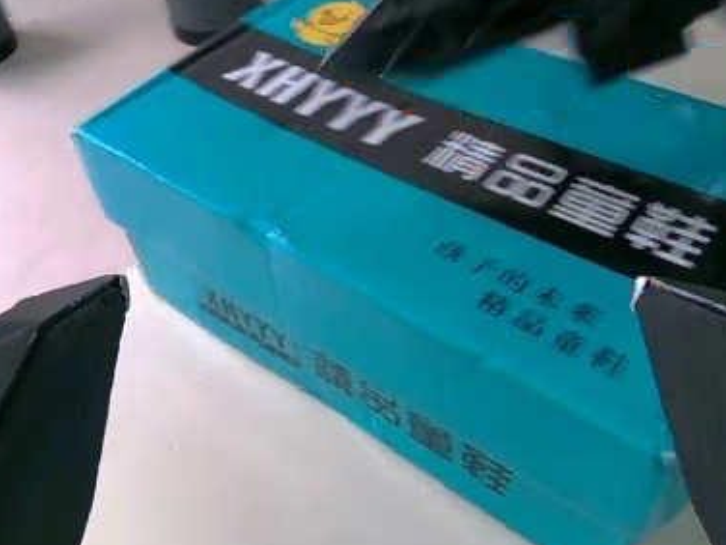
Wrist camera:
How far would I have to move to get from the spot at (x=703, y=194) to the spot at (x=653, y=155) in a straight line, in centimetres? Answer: About 1.8 cm
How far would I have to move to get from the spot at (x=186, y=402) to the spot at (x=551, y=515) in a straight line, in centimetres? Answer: About 12.3 cm
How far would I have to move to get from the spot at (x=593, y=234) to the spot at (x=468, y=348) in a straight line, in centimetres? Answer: About 4.8 cm
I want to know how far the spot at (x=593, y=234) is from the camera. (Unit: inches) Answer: About 7.7 in
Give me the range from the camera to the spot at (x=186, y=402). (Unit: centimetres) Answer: About 25.5 cm
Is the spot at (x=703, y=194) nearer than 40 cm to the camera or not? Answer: Yes
